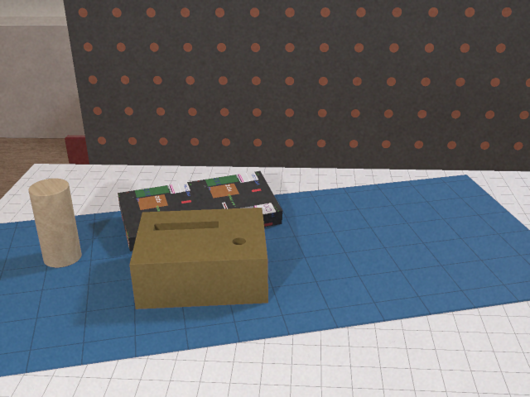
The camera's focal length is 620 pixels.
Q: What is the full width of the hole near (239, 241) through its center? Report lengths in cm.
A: 1.3
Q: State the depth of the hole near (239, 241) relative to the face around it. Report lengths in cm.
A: 0.6
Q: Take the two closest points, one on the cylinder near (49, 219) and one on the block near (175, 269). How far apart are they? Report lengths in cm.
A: 7.1
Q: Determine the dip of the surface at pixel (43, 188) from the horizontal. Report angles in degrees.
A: 0
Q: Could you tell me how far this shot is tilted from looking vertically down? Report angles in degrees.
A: 62
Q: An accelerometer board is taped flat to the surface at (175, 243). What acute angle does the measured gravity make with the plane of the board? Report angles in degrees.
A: 90
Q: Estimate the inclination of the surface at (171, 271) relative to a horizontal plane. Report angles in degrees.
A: 90
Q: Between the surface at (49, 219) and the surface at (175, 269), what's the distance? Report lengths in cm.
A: 15.3
